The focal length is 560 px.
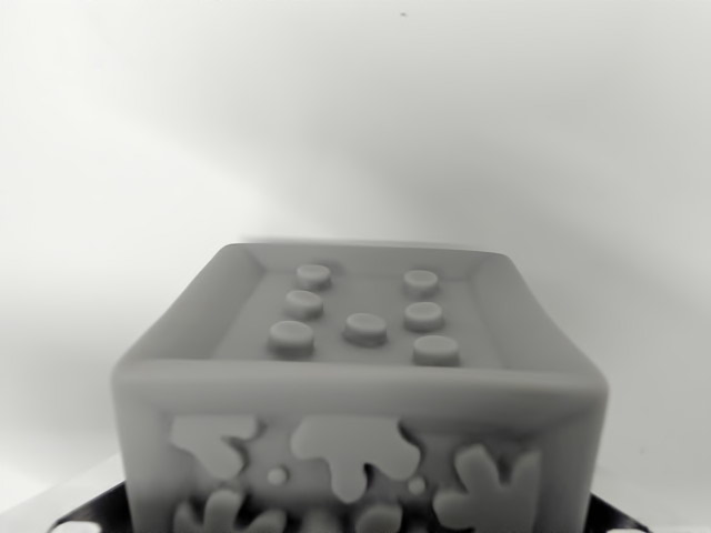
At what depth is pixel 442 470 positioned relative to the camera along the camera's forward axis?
2.78 inches

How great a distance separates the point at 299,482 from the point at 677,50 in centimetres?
9.9

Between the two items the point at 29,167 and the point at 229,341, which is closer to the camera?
the point at 229,341

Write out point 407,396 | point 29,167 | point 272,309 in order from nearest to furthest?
point 407,396 < point 272,309 < point 29,167

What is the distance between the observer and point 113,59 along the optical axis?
4.15 inches

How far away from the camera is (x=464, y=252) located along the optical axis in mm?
112

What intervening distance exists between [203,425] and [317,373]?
0.015 m

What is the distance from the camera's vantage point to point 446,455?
7.0 centimetres

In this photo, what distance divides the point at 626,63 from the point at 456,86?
0.031 m

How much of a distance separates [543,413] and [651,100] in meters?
0.070

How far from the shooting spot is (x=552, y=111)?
107mm

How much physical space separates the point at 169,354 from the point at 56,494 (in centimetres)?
3.0

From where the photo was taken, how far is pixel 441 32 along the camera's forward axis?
0.339 ft

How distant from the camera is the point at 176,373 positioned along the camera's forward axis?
0.067m

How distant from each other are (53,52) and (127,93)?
0.015 m

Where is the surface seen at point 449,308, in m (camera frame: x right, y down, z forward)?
(0.014, 0.006, 0.091)

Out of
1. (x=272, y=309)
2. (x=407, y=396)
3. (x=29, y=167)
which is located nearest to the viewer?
(x=407, y=396)

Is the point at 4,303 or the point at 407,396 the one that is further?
the point at 4,303

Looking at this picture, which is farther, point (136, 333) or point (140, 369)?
point (136, 333)

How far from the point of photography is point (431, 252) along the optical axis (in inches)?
4.32

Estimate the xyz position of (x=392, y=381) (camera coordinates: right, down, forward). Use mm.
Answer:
(3, 13, 66)

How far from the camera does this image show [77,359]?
12.3cm

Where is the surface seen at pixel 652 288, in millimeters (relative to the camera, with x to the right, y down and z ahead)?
(59, 4, 116)
